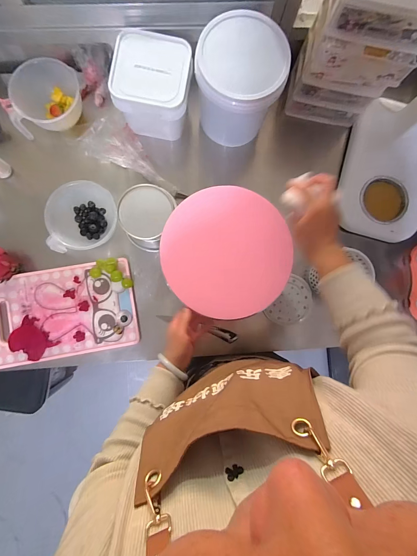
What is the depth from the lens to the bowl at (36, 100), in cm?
63.8
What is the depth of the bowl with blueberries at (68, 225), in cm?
63.4
